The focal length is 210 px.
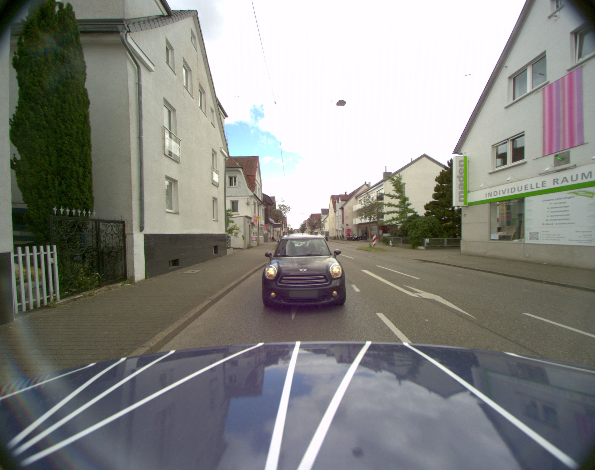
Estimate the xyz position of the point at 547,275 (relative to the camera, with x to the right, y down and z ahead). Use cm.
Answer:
(913, 139, 765)

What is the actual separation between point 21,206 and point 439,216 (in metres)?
22.5

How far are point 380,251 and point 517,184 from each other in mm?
9437

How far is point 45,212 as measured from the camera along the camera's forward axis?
452 cm

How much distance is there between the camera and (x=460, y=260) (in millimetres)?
11676

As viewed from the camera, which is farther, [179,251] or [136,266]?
[179,251]

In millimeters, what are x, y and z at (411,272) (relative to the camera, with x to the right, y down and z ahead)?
(4880, 1497, 8994)

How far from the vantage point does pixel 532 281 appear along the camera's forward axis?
22.6 ft

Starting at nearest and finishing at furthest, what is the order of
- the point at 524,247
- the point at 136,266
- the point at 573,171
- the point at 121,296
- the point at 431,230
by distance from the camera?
1. the point at 121,296
2. the point at 136,266
3. the point at 573,171
4. the point at 524,247
5. the point at 431,230

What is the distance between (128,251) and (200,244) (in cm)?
448

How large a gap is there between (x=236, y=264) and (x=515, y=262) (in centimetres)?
1404

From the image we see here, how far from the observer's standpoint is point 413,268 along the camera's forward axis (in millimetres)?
10063

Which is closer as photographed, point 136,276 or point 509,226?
point 136,276

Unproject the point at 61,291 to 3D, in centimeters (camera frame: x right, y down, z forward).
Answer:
(-515, 117, 455)

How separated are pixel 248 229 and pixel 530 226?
20.5 meters

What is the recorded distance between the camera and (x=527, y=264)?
31.7ft

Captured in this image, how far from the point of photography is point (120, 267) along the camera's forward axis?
620 cm

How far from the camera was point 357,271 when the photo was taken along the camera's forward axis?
909 centimetres

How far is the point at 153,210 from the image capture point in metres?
7.26

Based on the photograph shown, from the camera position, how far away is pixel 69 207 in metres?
4.83

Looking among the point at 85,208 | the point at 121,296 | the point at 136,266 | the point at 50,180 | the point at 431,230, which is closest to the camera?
the point at 50,180

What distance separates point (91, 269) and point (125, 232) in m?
1.34

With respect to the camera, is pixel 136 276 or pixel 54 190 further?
pixel 136 276
